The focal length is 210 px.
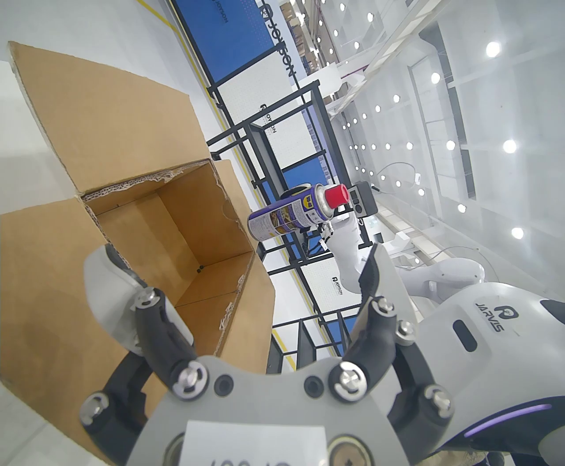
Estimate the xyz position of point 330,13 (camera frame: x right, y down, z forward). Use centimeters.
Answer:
(125.1, -462.3, 404.4)

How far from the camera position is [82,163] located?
0.17 metres

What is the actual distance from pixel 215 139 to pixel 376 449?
3.761 ft

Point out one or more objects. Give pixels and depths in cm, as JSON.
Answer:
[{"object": "spray can", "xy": [285, 215], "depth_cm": 38.2}, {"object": "box", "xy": [131, 219], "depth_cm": 38.2}]

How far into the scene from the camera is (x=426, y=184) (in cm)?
481.9

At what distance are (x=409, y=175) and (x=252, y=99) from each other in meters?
4.42

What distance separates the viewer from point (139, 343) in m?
0.07

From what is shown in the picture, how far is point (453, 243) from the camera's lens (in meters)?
4.54

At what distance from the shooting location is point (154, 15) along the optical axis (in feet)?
6.93

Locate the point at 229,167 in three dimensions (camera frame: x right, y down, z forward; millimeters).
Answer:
(-101, -176, 531)

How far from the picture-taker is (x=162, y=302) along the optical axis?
0.08 metres

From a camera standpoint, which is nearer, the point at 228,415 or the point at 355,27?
the point at 228,415

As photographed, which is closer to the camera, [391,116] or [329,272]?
[329,272]

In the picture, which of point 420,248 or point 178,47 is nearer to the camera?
point 178,47

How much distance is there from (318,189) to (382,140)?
20.967 feet

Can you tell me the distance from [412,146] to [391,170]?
0.88 metres

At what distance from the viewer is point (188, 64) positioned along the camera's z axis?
2.54 meters

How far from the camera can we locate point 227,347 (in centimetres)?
27.9
